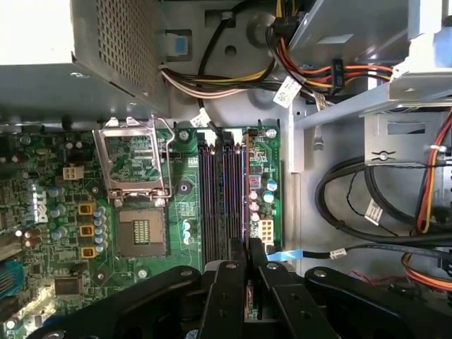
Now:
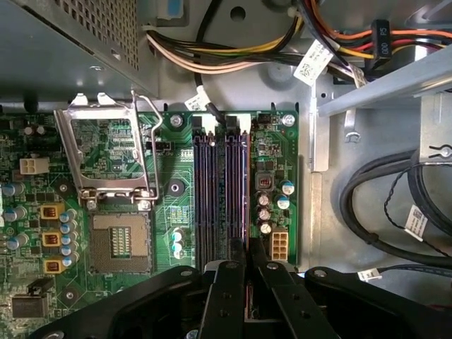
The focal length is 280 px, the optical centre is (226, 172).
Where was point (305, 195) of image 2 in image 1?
[287, 191]
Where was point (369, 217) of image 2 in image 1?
[337, 208]
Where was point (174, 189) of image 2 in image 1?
[183, 189]
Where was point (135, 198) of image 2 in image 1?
[153, 197]
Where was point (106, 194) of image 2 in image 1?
[130, 194]
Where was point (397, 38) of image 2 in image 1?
[349, 71]
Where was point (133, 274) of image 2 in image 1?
[152, 257]
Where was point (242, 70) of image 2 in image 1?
[234, 95]
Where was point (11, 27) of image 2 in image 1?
[96, 89]
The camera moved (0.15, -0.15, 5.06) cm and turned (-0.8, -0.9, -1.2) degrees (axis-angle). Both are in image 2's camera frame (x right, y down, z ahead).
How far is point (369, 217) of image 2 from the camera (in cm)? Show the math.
Same point in image 1: (337, 208)
Lens distortion: small
With the camera's turn undone = (337, 208) rotated by (0.8, 0.9, 1.2) degrees = (341, 207)
Parallax in x = 341 − 369 = -28 px
Pixels from centre = 341 − 226 = 115 px
Depth = (focal length × move right − pixels from centre × move ahead) / parallax = (280 × 0.15 − 115 × 5.06) / (-28) = (42 − 581.9) / (-28) = -539.9 / (-28) = 19.3 cm
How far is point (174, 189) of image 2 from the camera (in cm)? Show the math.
Same point in image 1: (183, 189)
Lens distortion: small
With the camera's turn undone = (183, 189) rotated by (0.8, 0.9, 1.2) degrees = (187, 184)
Parallax in x = 187 − 174 = 13 px
Pixels from centre = 187 − 226 = -39 px
Depth = (focal length × move right − pixels from centre × move ahead) / parallax = (280 × 0.15 − (-39) × 5.06) / 13 = (42 − (-197.34)) / 13 = 239.34 / 13 = 18.4 cm
